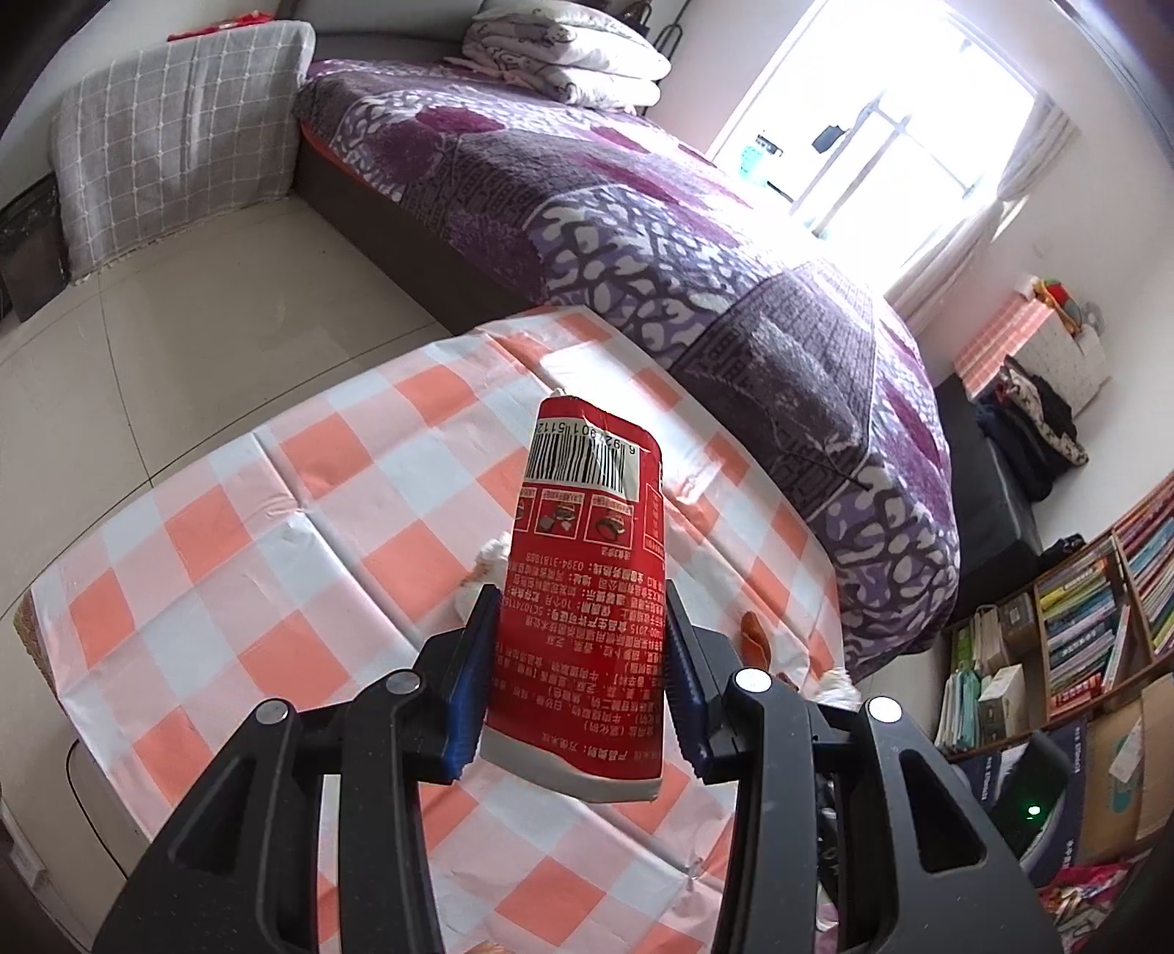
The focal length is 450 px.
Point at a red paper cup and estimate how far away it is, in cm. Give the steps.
Position in the image: (588, 588)
Edge pixels: (502, 596), (666, 601)
Size in pixels = √((666 - 502)² + (601 - 596)²) = 164 px
Physical size ≈ 3.9 cm
Depth = focal length × physical size / size in pixels = 450 × 3.9 / 164 = 10.7 cm
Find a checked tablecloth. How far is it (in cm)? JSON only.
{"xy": [257, 558], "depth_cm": 24.1}
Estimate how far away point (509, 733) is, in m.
0.088
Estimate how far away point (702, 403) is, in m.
0.539
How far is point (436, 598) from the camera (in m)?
0.286
